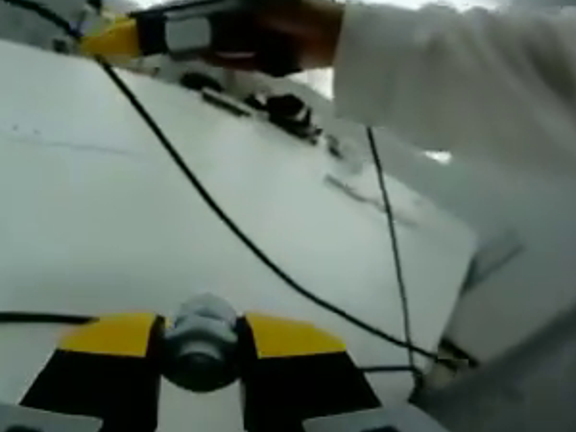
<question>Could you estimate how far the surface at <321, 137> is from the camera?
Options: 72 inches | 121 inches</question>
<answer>72 inches</answer>
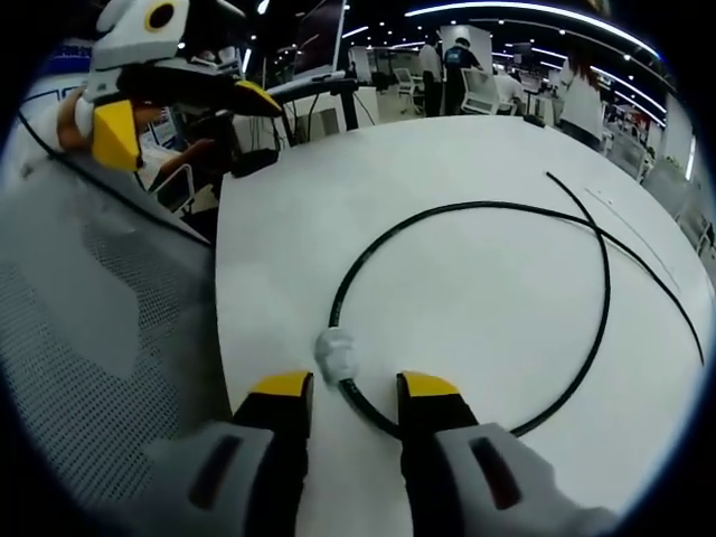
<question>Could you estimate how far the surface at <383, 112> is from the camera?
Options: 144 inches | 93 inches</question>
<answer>144 inches</answer>
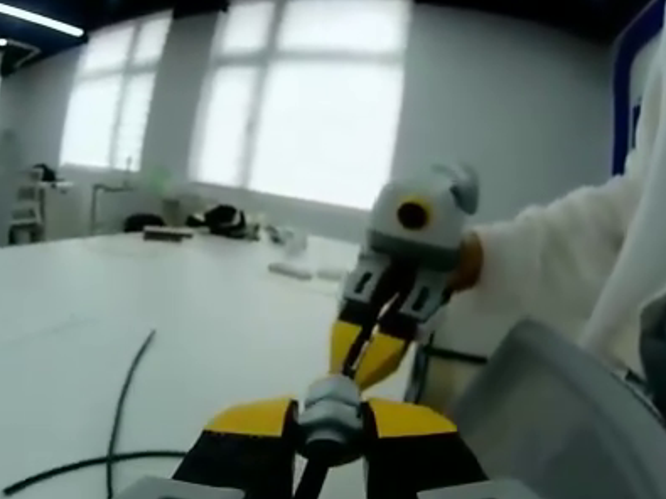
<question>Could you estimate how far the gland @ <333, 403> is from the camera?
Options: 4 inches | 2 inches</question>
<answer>4 inches</answer>
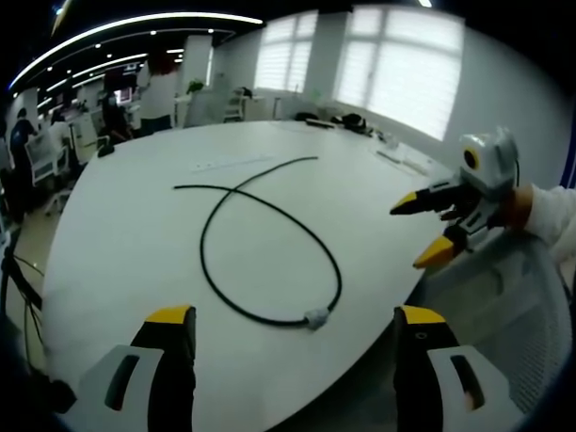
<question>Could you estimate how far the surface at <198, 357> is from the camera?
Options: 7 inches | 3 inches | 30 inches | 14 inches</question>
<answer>7 inches</answer>
